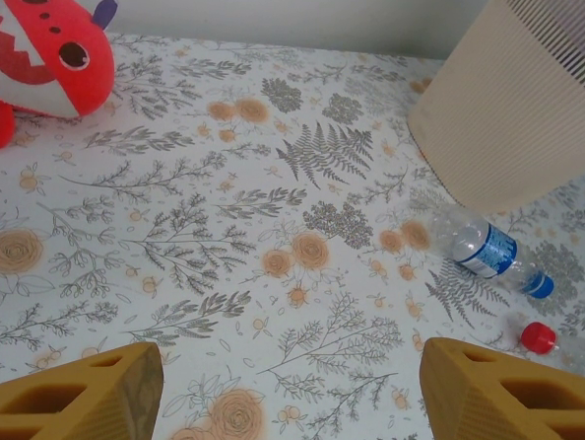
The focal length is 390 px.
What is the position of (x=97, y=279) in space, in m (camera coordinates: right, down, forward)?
(-0.160, 0.049, 0.314)

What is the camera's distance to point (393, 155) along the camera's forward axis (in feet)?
1.748

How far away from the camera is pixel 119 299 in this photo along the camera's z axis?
31.3 cm

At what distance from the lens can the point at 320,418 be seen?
32.5 centimetres

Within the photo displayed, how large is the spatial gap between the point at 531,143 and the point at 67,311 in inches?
18.92

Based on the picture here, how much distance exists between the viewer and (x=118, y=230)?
34.1cm

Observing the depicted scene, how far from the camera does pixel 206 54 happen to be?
0.497 m

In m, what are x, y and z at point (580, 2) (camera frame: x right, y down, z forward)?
(0.263, -0.199, 0.356)

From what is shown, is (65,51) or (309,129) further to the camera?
(309,129)

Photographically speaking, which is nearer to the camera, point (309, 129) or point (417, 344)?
point (417, 344)

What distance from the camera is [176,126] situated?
1.384 feet

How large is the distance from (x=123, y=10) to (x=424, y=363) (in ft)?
1.815

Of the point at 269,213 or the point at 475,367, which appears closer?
the point at 475,367

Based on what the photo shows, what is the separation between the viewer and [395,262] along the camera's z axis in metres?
0.439

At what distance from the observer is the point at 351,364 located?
0.359 m

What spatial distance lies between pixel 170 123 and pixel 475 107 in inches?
14.14

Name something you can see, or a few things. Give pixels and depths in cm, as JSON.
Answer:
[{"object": "cloth", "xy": [288, 403], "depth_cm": 32.1}]

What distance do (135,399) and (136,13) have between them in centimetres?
54.2
